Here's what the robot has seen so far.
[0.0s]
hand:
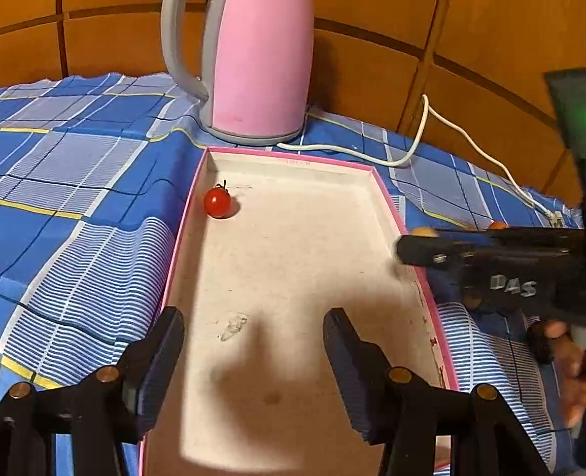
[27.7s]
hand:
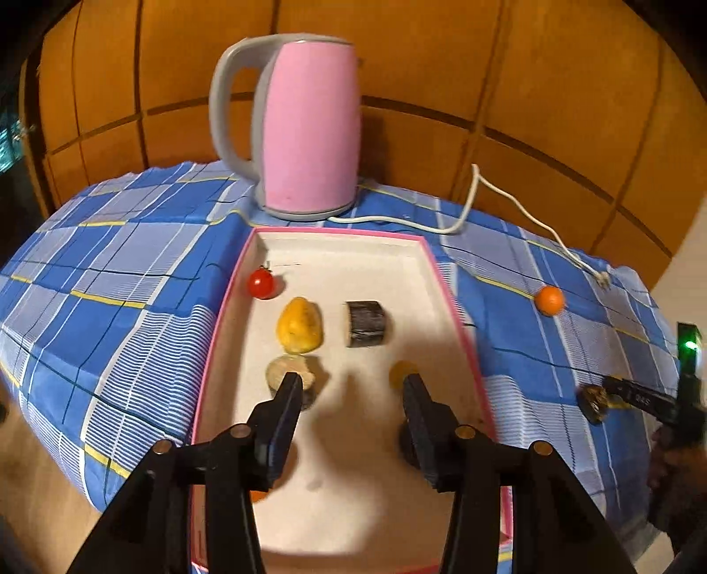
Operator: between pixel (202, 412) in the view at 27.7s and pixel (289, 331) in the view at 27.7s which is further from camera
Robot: pixel (289, 331) in the view at 27.7s
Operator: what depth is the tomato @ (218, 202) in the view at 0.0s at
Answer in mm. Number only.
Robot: 260
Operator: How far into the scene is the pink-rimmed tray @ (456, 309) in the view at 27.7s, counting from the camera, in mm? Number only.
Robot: 222
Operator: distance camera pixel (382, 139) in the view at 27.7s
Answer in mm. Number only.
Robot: 413
